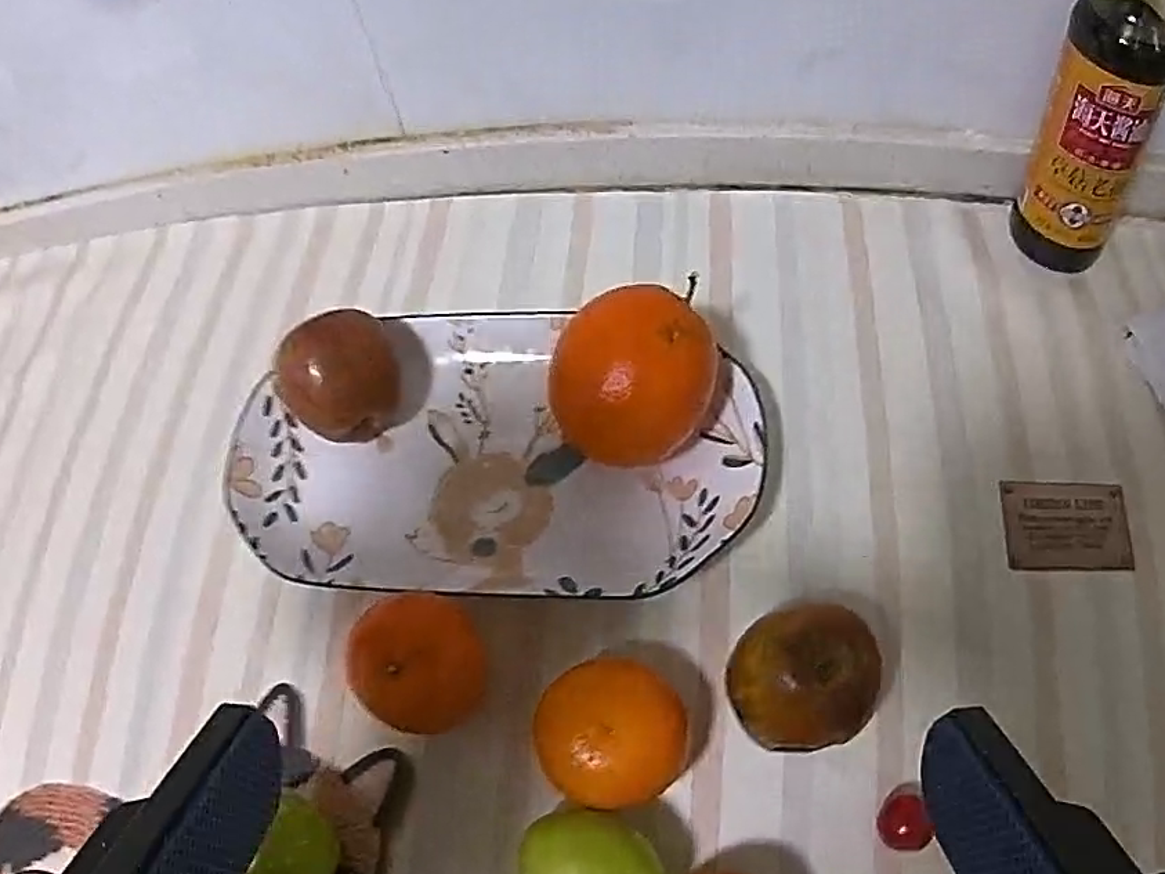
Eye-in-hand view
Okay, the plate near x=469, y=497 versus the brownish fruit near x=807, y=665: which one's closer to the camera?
The brownish fruit

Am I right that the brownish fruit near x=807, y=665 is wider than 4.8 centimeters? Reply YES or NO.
YES

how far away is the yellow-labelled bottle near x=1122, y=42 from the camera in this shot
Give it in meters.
0.318 meters

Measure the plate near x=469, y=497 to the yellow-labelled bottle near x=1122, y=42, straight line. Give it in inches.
15.8 inches

